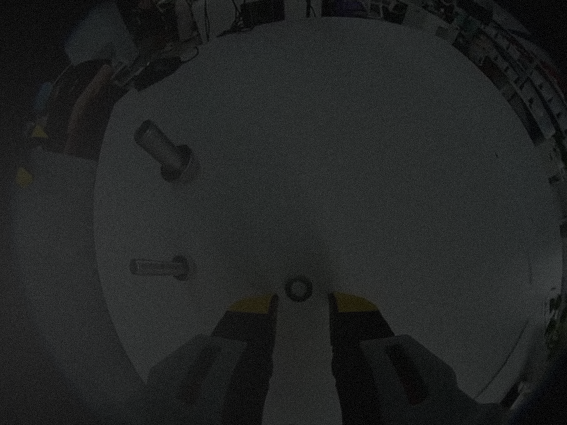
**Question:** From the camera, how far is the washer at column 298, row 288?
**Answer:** Approx. 5.2 in.

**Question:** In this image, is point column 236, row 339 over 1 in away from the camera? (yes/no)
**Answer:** Yes.

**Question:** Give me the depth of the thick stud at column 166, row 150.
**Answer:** Approx. 4.4 in.

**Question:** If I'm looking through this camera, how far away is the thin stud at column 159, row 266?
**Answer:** Approx. 3.4 in.

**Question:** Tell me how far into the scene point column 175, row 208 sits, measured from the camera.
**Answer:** Approx. 5.8 in.

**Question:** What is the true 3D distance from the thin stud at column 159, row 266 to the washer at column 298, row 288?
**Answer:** Approx. 3.8 in.

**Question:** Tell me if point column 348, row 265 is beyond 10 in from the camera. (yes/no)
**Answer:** No.

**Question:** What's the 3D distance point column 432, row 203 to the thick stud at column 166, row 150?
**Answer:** Approx. 9.4 in.

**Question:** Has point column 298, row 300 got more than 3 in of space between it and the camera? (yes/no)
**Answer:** Yes.

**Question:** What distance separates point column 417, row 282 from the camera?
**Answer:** Approx. 5.1 in.

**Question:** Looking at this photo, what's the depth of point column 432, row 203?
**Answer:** Approx. 5.8 in.

